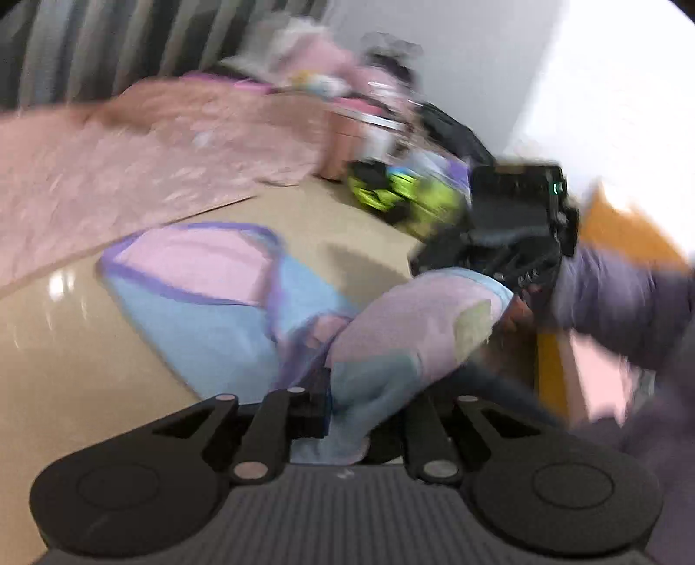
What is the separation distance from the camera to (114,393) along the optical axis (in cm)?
14.8

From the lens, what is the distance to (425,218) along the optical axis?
1.633 feet

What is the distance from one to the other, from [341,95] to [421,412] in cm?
67.9

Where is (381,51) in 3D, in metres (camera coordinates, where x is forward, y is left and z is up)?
(0.869, -0.114, 0.827)

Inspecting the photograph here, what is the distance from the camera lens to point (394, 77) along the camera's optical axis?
2.469ft

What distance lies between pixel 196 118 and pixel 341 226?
0.460m

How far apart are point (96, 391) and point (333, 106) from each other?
0.574m

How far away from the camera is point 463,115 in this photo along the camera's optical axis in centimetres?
100.5

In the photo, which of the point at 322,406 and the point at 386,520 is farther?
the point at 322,406

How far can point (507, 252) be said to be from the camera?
23.7cm

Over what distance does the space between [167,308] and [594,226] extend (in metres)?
1.284

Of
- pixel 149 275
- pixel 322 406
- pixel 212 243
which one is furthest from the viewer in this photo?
pixel 212 243

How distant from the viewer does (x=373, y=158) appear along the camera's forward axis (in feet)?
1.903

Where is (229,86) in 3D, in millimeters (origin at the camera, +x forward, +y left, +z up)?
(561, 254, 451)

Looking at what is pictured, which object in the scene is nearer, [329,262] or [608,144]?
[329,262]

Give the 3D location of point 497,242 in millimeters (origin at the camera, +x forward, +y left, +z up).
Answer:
(244, -122, 44)

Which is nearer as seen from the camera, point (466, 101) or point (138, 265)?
point (138, 265)

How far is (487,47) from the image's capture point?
86.0 cm

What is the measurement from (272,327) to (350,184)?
1.245 ft

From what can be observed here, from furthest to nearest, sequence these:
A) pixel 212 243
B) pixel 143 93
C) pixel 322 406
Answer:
1. pixel 143 93
2. pixel 212 243
3. pixel 322 406

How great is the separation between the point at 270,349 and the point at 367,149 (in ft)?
1.593

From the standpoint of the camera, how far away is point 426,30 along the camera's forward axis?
892mm

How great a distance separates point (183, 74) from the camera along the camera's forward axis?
0.648 metres
